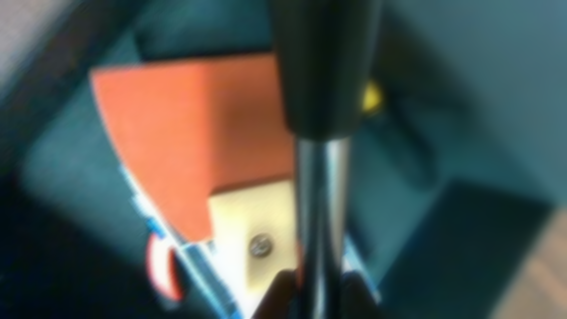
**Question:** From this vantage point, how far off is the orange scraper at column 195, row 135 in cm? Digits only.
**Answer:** 14.7

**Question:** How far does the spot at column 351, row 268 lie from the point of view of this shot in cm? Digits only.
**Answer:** 20.1

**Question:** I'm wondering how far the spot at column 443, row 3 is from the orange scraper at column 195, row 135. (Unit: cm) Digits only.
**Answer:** 10.7

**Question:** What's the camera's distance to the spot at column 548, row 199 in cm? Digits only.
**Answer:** 16.7

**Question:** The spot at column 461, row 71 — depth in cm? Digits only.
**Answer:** 14.2

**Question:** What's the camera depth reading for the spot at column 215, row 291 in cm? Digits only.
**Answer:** 17.8

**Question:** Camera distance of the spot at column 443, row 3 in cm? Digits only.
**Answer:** 14.5

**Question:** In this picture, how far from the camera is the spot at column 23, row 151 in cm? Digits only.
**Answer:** 17.5

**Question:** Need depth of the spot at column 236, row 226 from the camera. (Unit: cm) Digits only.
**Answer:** 15.3

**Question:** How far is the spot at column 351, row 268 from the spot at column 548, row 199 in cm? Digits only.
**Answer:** 10.0

